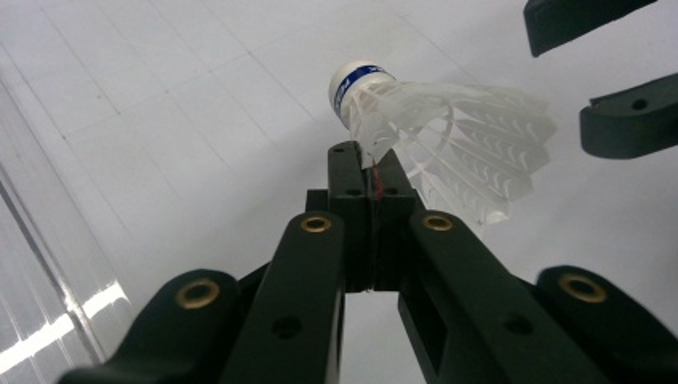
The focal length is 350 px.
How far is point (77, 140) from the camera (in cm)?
18.9
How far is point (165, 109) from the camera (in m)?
0.206
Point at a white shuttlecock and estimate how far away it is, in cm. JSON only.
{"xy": [464, 132], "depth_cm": 10.1}
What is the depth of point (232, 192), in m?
0.189
